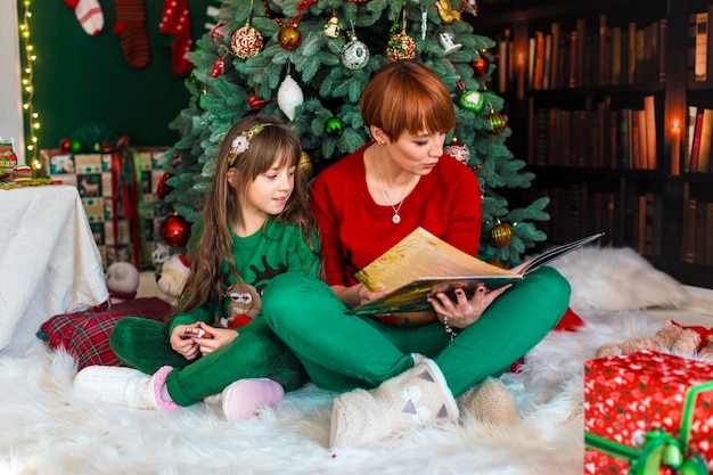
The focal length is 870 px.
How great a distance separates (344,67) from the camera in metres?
2.39

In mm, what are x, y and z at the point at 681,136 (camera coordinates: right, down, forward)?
(1181, -368, 3143)

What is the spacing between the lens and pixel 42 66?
3.99m

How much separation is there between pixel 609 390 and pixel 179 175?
6.05 ft

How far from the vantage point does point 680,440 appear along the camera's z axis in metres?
1.15

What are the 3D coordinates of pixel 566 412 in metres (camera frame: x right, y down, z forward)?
(0.40, 0.33, 1.65)

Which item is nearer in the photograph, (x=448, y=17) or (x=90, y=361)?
(x=90, y=361)

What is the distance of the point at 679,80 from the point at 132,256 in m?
2.37

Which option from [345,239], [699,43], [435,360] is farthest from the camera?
[699,43]

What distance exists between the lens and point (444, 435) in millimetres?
1529

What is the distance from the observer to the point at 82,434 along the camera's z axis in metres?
1.61

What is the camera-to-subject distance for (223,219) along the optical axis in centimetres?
192

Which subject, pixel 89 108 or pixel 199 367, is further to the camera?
pixel 89 108

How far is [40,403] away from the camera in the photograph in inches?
70.3

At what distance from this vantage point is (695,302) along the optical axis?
302 centimetres

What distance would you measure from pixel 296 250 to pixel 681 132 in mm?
1844

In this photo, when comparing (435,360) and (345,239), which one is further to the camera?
(345,239)

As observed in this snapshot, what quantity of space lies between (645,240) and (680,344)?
1429mm

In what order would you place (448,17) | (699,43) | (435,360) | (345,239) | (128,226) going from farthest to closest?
(128,226), (699,43), (448,17), (345,239), (435,360)

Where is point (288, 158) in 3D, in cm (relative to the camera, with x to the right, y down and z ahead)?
(-15, -17, 189)

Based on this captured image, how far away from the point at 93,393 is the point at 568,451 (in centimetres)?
98

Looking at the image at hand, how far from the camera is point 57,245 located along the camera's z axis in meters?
2.39

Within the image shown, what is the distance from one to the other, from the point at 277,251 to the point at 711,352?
40.6 inches
